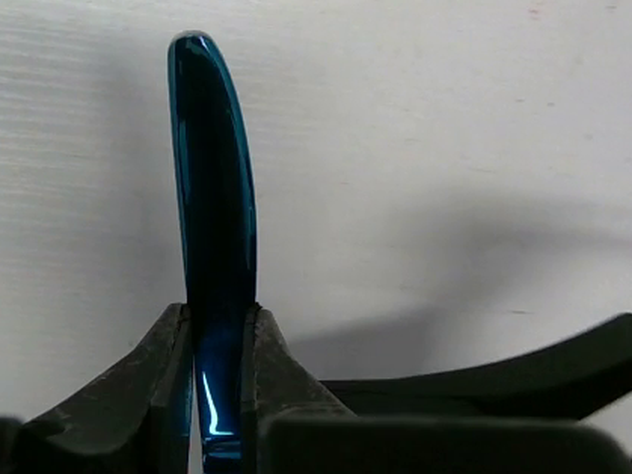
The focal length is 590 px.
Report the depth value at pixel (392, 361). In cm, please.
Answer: I'd estimate 26.8 cm.
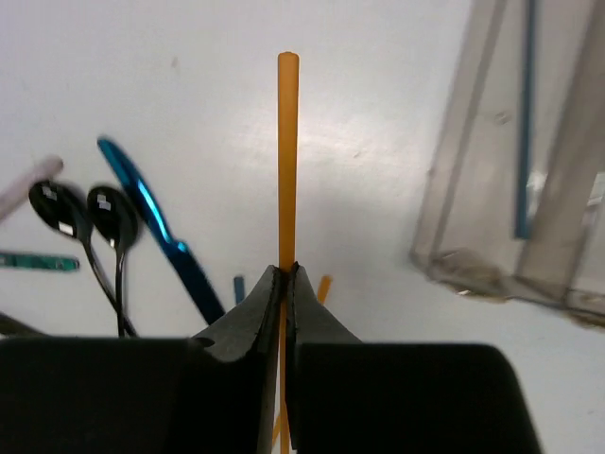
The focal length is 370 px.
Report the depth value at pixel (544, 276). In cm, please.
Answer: I'd estimate 25.3 cm.
